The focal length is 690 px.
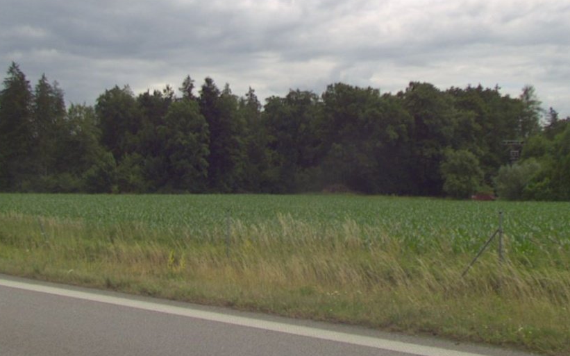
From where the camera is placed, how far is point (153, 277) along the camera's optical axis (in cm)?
1321

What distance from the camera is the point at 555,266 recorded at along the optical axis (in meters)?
13.4

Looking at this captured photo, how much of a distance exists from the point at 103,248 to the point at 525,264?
34.6 ft

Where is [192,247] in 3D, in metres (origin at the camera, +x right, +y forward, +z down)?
(-2.65, 19.61, 1.93)

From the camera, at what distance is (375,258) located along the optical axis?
53.4ft

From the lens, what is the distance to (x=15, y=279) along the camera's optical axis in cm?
1046

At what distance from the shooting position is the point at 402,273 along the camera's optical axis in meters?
13.1

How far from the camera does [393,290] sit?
41.4ft

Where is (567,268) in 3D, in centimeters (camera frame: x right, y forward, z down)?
(511, 1303, 161)

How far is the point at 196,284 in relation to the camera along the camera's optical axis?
13210 millimetres

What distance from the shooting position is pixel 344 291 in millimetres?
12424

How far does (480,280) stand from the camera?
1237 centimetres

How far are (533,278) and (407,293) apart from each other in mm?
2241

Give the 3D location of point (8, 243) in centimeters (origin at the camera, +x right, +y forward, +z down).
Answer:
(-842, 2052, 192)
